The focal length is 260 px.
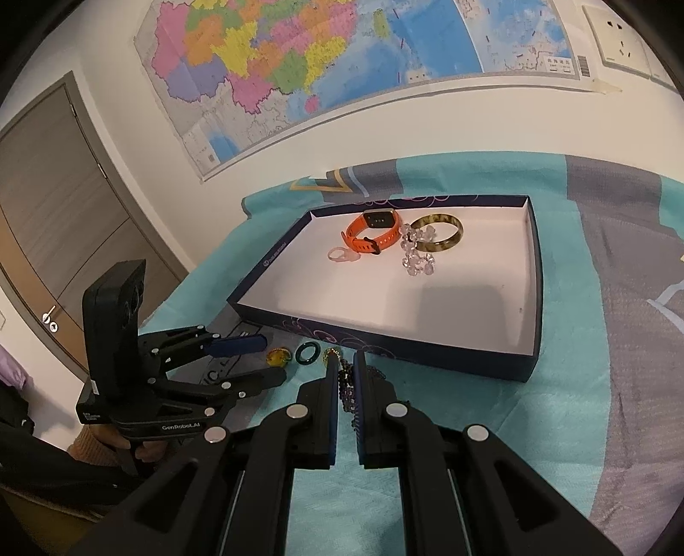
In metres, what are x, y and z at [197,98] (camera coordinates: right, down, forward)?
(-0.357, -0.483, 0.429)

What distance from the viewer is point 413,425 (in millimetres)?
67

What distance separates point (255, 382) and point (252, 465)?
0.14 meters

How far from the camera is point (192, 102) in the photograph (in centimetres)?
44.6

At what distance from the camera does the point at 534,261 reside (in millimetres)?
172

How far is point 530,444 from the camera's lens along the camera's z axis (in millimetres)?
102

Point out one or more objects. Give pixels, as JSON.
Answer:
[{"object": "map", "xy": [321, 56]}, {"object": "door", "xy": [51, 193]}]

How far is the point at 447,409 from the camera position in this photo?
0.14 metres

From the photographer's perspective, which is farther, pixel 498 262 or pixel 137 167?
pixel 137 167

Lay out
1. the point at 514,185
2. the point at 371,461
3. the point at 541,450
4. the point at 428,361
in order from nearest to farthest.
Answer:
1. the point at 371,461
2. the point at 541,450
3. the point at 428,361
4. the point at 514,185

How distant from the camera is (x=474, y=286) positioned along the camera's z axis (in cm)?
19.9

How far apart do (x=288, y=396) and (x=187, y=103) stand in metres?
0.73

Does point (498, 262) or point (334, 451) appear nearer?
point (334, 451)

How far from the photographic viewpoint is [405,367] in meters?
0.18

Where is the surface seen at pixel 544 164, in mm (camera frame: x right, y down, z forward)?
(259, -169, 230)

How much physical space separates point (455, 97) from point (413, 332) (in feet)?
1.01

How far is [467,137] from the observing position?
285mm

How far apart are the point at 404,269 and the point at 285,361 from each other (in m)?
0.14
